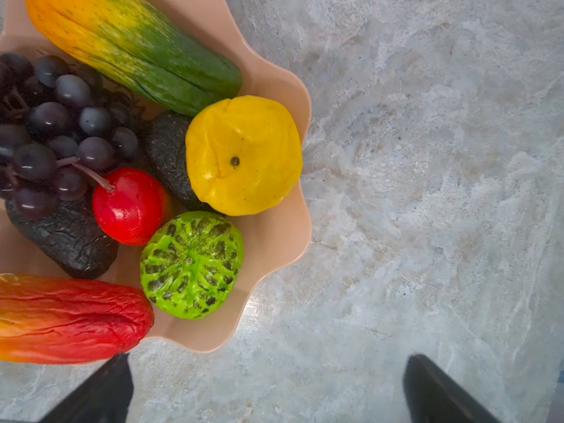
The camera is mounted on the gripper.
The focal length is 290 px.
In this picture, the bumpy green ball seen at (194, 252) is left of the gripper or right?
left
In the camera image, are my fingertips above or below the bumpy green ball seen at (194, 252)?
Below
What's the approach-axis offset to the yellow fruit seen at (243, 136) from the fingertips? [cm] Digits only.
10.0
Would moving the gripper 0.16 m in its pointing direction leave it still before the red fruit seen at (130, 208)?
No
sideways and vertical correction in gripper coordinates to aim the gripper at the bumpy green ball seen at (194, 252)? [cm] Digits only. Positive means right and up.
-5.2, -2.2
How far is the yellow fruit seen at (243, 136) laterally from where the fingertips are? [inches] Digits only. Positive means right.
-0.7
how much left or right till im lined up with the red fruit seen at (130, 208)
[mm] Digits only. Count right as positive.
-93
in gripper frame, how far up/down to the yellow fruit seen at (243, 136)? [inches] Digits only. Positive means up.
1.8
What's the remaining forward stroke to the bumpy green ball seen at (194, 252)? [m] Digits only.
0.093
